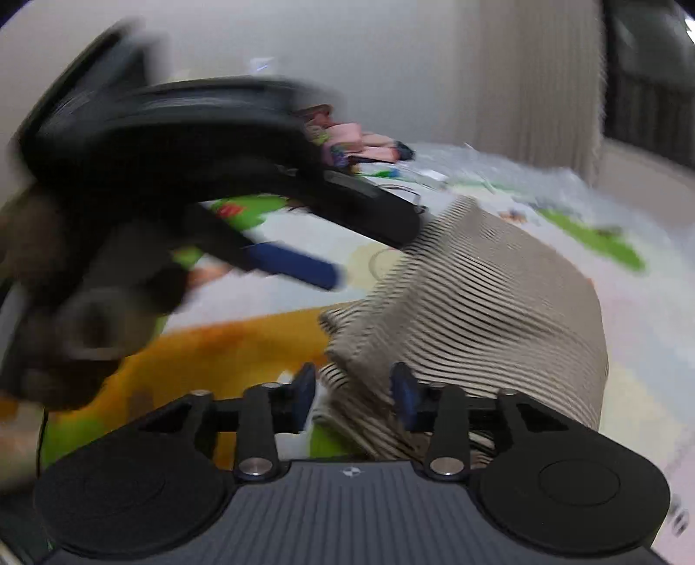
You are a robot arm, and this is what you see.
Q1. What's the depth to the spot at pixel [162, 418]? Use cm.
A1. It's about 6.8 centimetres away.

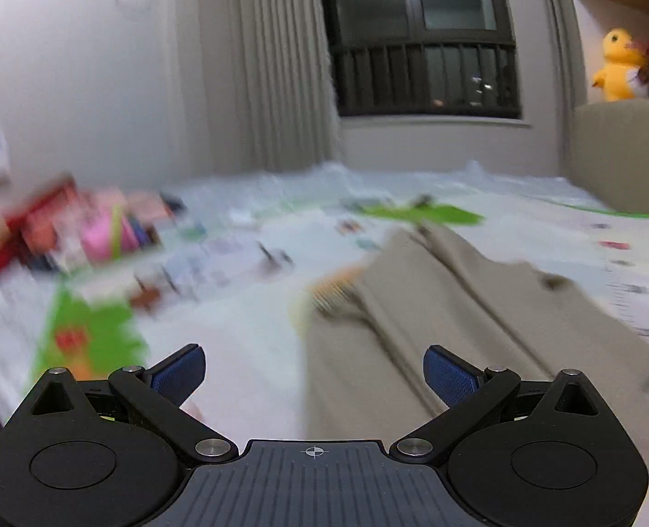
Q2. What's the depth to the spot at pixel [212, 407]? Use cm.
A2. It's about 24.2 centimetres away.

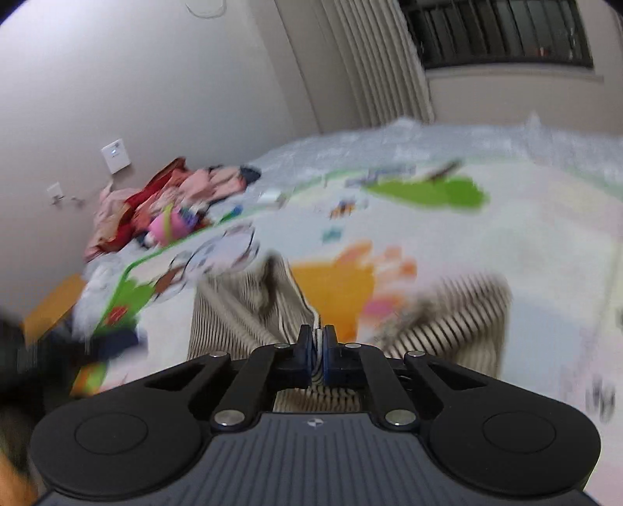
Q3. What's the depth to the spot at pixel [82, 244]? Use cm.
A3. It's about 117.0 centimetres away.

